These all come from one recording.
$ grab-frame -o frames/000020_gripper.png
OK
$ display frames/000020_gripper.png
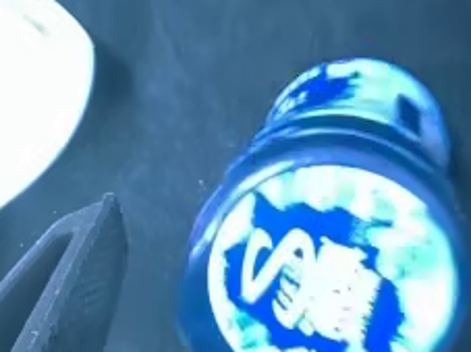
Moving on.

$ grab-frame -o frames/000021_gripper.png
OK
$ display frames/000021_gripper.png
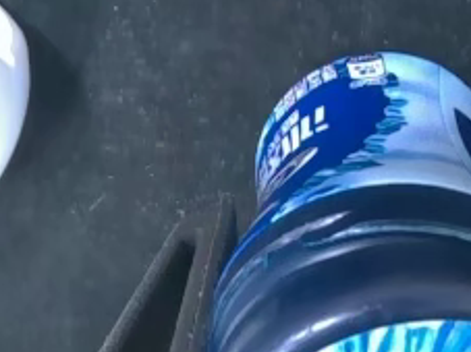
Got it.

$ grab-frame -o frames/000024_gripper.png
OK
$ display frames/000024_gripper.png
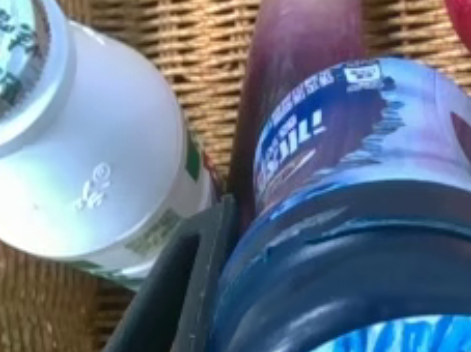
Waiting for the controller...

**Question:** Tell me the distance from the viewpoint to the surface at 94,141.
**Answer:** 13.0cm

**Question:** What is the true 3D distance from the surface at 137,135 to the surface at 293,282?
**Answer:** 7.3cm

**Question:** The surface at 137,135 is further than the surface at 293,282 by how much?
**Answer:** 6.6cm

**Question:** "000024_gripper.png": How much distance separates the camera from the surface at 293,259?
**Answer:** 7.7cm

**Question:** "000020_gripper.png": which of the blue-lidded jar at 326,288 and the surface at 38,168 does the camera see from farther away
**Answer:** the surface at 38,168

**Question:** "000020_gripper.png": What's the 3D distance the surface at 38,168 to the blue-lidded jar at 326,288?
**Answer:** 9.7cm

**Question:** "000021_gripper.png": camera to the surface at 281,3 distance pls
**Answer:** 12.2cm

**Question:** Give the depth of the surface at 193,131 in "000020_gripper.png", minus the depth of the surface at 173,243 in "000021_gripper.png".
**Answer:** 6.5cm

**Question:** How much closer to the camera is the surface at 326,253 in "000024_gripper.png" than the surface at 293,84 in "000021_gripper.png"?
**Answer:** 5.4cm

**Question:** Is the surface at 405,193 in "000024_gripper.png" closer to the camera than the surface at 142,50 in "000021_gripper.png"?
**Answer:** yes

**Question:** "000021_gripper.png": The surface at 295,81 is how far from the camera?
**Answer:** 12.8cm

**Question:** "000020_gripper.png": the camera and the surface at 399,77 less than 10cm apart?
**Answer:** no

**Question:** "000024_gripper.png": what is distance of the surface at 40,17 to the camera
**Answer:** 10.5cm

